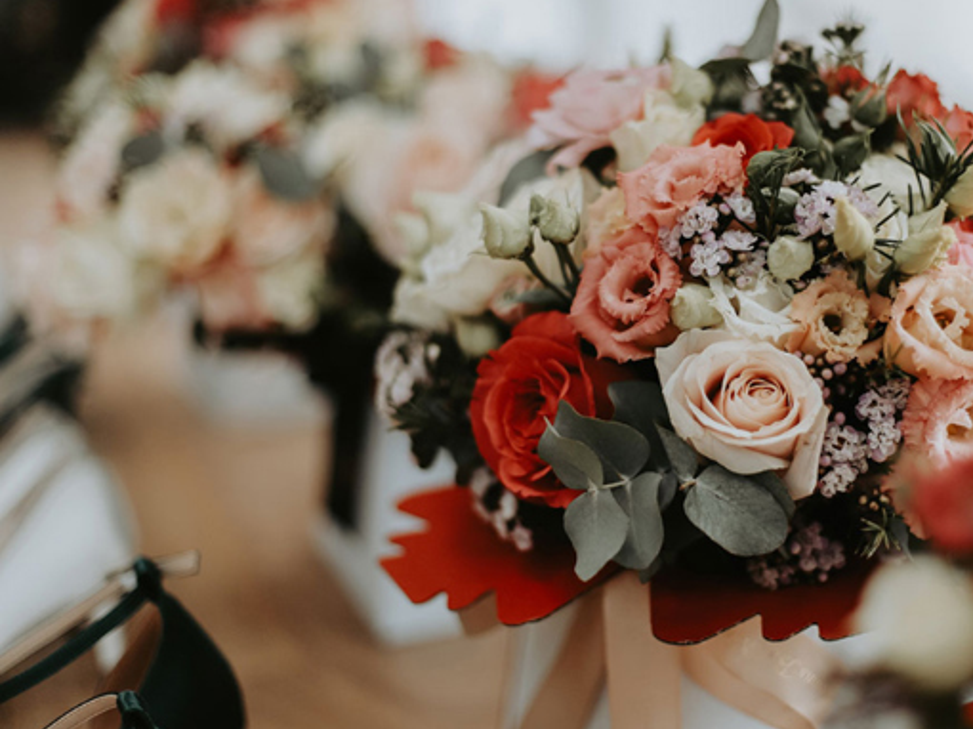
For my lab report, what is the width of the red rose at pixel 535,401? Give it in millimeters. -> 64
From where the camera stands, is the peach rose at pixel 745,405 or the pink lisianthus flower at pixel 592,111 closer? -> peach rose
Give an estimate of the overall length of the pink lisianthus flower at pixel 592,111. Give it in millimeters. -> 60
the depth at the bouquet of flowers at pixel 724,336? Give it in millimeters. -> 429
